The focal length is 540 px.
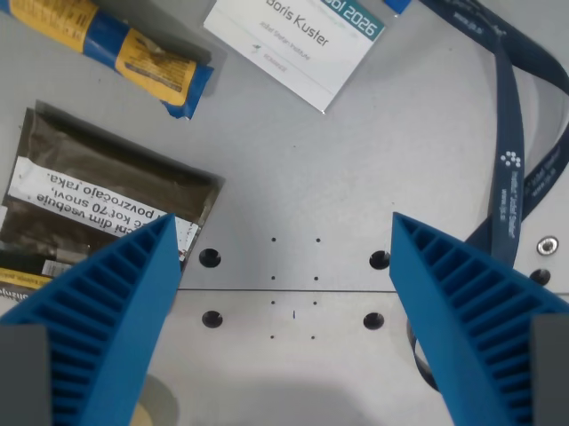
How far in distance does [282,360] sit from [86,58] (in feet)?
0.962

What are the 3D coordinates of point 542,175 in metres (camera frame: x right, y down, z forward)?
(0.190, -0.032, 0.403)

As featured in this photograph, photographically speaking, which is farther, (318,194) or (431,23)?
(318,194)

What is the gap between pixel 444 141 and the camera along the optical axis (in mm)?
399

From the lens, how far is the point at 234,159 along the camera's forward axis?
0.403 m

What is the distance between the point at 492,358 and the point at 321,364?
398mm

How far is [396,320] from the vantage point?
464 millimetres

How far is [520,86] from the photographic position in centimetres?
38.1

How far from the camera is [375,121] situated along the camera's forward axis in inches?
15.41

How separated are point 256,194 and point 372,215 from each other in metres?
0.093

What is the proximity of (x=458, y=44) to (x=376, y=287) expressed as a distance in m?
0.199

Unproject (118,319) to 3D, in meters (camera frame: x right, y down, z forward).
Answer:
(-0.034, 0.020, 0.109)

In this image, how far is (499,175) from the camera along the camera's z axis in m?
0.405

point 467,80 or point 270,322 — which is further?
point 270,322

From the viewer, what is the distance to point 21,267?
416 millimetres

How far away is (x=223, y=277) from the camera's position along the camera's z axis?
0.445m

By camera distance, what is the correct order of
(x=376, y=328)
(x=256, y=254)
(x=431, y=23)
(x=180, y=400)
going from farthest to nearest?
(x=180, y=400), (x=376, y=328), (x=256, y=254), (x=431, y=23)

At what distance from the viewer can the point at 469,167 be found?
1.337ft

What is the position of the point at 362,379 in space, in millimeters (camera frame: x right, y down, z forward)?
(68, 146, 491)

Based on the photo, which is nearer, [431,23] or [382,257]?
[431,23]

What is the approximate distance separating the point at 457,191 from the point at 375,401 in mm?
216

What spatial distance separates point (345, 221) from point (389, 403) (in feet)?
0.636

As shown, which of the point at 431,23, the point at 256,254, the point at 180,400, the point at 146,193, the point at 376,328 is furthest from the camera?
the point at 180,400
